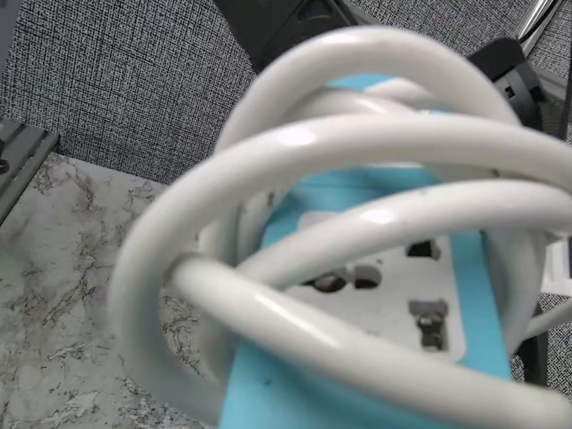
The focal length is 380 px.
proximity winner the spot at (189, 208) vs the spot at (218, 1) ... The spot at (189, 208).
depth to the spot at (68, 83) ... 28.6 in.
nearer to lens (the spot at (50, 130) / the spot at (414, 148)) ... The spot at (414, 148).
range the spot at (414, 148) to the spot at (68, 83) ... 30.8 in.
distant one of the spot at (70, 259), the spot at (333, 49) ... The spot at (70, 259).
